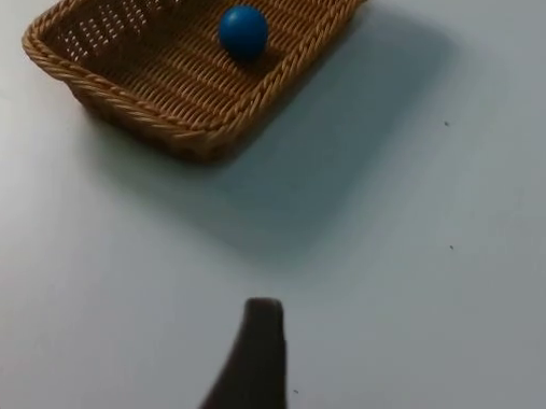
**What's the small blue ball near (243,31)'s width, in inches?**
1.6 in

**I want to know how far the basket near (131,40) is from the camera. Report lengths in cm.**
58.6 cm

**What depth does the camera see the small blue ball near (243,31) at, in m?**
0.544 m

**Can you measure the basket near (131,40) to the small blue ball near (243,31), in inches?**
4.3 in

